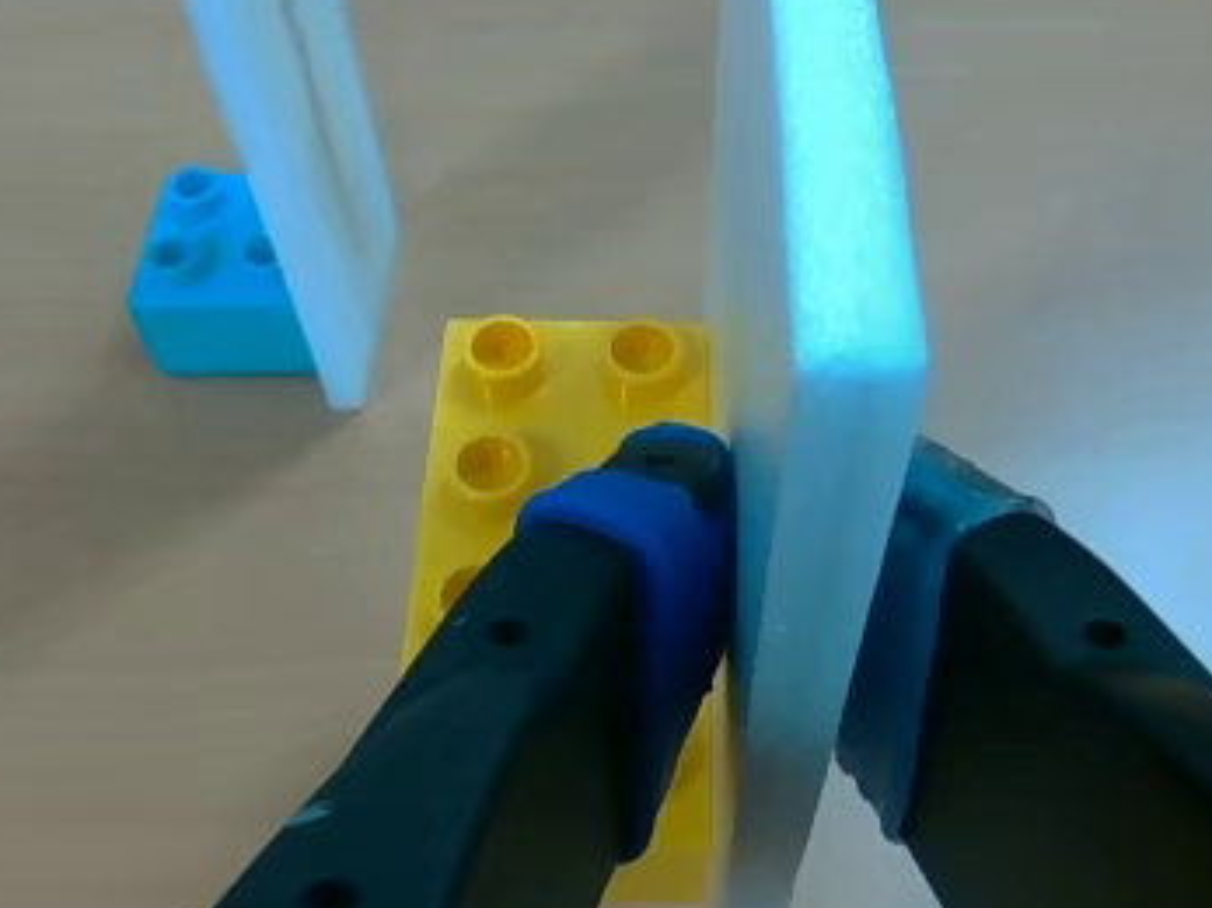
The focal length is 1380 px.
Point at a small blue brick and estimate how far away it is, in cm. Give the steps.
Location: (218, 270)
Endpoints: (164, 183), (238, 376)
Apparent size = √((238 − 164)² + (376 − 183)²) = 207 px
Real size ≈ 3.3 cm
Distance = focal length × real size ÷ apparent size = 1380 × 3.3 ÷ 207 = 22.0 cm
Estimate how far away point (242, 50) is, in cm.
16.3
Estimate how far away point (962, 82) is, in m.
0.273
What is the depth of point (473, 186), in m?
0.258
